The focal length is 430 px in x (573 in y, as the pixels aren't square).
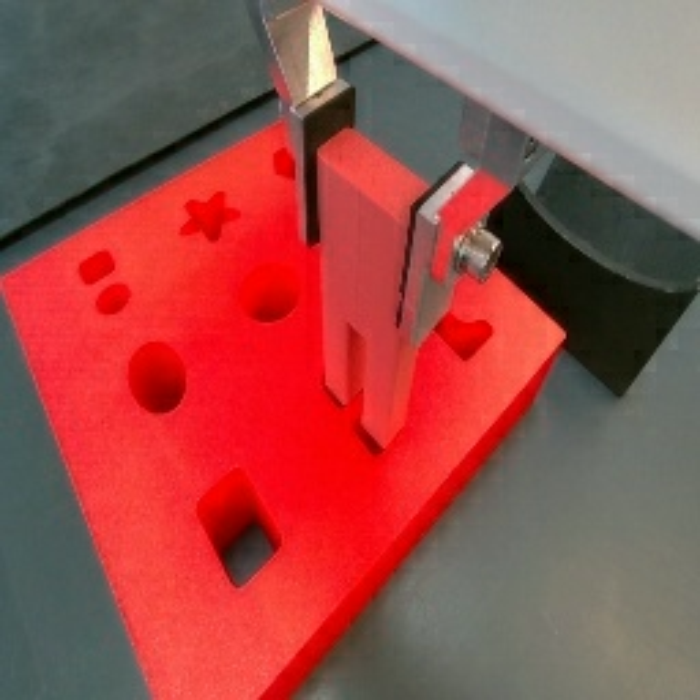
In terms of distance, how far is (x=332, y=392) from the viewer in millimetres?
204

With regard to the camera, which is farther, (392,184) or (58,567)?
(58,567)

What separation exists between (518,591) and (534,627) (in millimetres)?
13

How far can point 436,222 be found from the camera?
103mm

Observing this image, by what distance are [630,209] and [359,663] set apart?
30.2 cm

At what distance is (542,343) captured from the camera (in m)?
0.226

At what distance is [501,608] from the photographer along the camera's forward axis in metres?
0.211

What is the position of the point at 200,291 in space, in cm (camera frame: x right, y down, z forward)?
(-7.9, -2.6, 24.0)

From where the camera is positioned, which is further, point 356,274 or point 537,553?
point 537,553

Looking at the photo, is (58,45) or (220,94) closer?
(58,45)

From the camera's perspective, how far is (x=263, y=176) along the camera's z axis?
0.287 m

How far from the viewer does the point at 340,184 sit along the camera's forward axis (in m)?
0.128

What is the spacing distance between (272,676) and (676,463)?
0.244 metres

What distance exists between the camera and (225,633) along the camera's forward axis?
0.525 feet

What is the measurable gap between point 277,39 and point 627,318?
22.9 cm

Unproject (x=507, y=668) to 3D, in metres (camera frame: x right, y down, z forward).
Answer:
(0.078, 0.111, 0.199)

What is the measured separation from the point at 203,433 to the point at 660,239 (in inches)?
12.67

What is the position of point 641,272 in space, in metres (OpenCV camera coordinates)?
(0.218, -0.044, 0.309)

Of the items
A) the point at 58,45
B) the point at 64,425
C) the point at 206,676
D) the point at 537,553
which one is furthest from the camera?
the point at 58,45

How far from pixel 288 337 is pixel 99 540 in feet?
0.355

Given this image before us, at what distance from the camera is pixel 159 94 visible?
1.232 feet

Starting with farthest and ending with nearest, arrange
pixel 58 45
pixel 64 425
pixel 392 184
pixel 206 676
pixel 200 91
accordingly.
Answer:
pixel 200 91 → pixel 58 45 → pixel 64 425 → pixel 206 676 → pixel 392 184

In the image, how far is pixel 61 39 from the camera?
33.7 centimetres
